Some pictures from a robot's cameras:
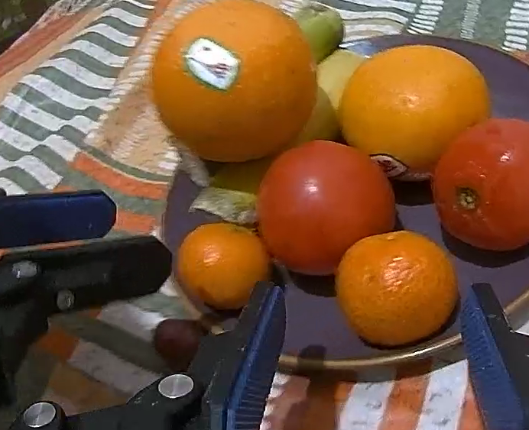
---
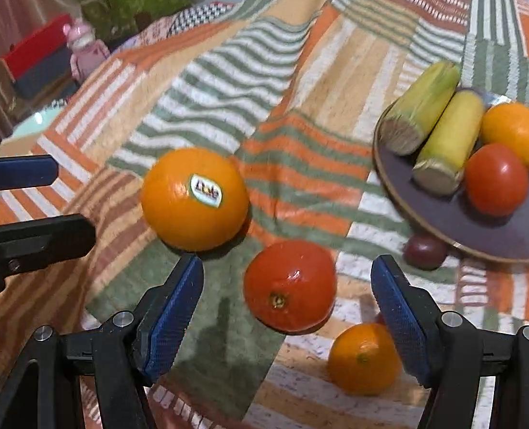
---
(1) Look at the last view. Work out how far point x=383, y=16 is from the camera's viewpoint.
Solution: About 30.7 cm from the camera.
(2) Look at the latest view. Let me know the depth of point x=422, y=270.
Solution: It's roughly 15.3 cm from the lens.
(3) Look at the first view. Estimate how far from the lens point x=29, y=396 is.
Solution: Somewhere near 17.9 cm.
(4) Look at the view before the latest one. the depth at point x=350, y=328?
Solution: Point x=350, y=328 sits about 15.5 cm away.
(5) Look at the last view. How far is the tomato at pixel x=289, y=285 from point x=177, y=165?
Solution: About 8.7 cm apart.
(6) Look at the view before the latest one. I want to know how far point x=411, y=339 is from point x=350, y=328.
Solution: Estimated: 2.7 cm.
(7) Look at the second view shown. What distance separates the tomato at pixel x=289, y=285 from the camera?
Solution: Its depth is about 12.5 cm.
